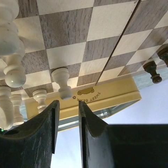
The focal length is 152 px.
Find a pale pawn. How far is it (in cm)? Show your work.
Position in the image: (62, 82)
Edge pixels: (58, 68), (66, 99)
Size in the image = sqrt((66 - 58)^2 + (99 - 68)^2) = 32 px
Real size ≈ 2.9 cm
Distance = focal length * real size / size in the image = 152 * 2.9 / 32 = 13.8 cm
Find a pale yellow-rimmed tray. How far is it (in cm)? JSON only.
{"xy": [98, 96], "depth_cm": 22.4}
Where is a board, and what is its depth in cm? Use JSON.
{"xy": [63, 52], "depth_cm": 11.6}
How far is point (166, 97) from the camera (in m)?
0.50
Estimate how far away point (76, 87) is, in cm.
20.0
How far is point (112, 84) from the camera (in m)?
0.23
